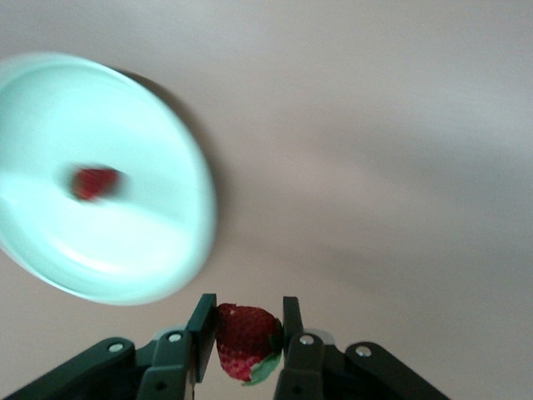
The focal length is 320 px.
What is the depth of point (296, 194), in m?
0.247
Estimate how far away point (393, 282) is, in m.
0.263
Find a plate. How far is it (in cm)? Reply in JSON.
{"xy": [127, 247], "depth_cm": 27.4}
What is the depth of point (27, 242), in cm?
27.5
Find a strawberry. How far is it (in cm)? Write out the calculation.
Position in the image: (248, 333)
Opposite edges: (245, 384), (251, 307)
Apparent span = √((251 − 245)² + (384 − 307)²) = 77 px
Real span ≈ 3.2 cm
Distance = focal length × real span ÷ apparent span = 320 × 3.2 ÷ 77 = 13.3 cm
